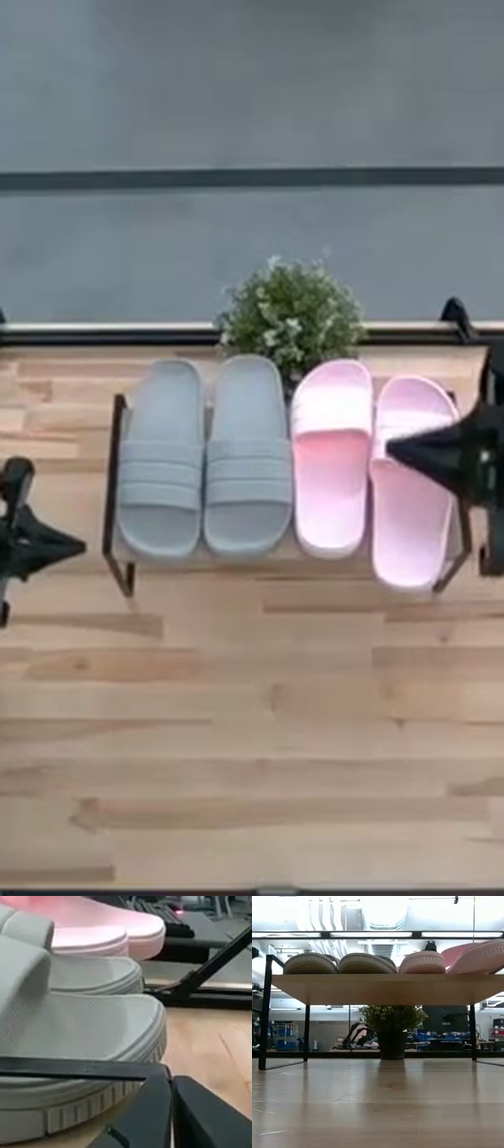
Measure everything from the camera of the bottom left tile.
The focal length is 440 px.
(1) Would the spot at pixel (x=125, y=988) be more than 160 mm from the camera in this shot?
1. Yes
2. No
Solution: 1
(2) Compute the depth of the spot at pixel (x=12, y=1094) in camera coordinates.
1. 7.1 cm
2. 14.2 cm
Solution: 2
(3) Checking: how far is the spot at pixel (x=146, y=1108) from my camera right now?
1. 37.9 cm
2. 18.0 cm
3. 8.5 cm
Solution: 3
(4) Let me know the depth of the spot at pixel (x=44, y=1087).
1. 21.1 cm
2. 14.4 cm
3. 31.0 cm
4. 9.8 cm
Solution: 2
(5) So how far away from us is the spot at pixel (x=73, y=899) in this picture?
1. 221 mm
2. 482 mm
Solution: 2
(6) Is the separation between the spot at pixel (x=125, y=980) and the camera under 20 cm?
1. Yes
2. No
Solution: 2
